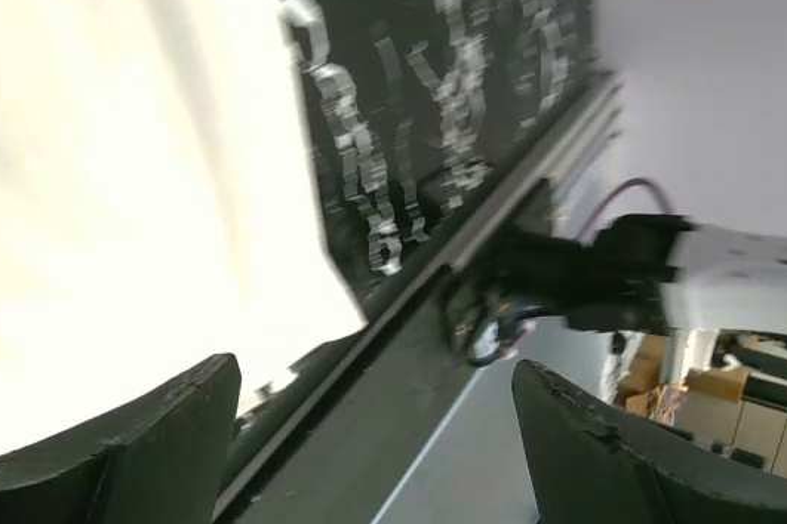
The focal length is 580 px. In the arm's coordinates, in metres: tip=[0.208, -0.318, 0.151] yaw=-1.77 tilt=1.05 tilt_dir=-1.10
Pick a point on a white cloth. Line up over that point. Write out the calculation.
White cloth: pixel (116, 225)
Going straight down, the gripper lands at: (111, 283)
Error right in the picture: about 0.004 m
Error up in the picture: about 0.022 m
Picture right, in the arm's axes = (cos(yaw), sin(yaw)) = (cos(-1.77), sin(-1.77)) = (-0.198, -0.980)
Picture up, in the arm's axes = (-sin(yaw), cos(yaw)) = (0.980, -0.198)
Move = error right * picture right + error up * picture up = 0.004 * (-0.198, -0.980) + 0.022 * (0.980, -0.198) = (0.021, -0.008) m
Target = tip + move = (0.208, -0.318) + (0.021, -0.008) = (0.229, -0.326) m
Distance to move = sqrt(0.021^2 + (-0.008)^2) = 0.022 m
Lined up to begin with (within 0.02 m)? 0.022 >= 0.02, so no
